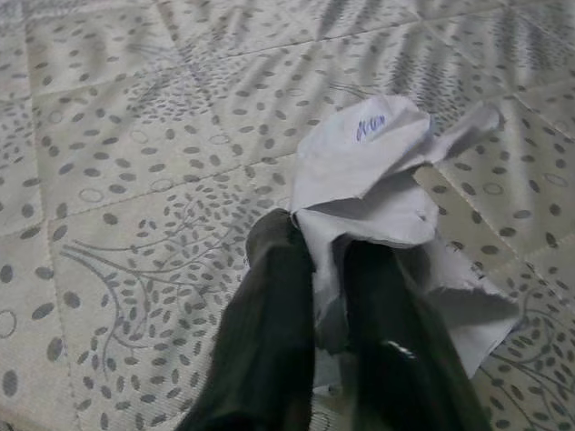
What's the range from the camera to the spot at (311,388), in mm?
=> 63 mm.
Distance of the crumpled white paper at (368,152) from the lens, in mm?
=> 98 mm.
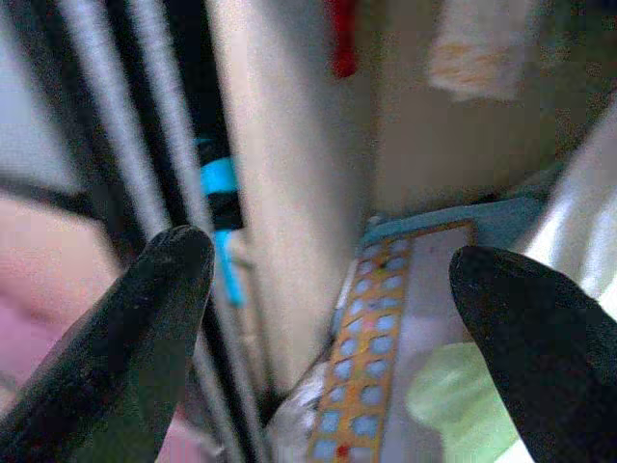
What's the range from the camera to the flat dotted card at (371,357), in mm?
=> 562 mm.
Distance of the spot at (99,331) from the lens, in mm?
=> 61 mm.
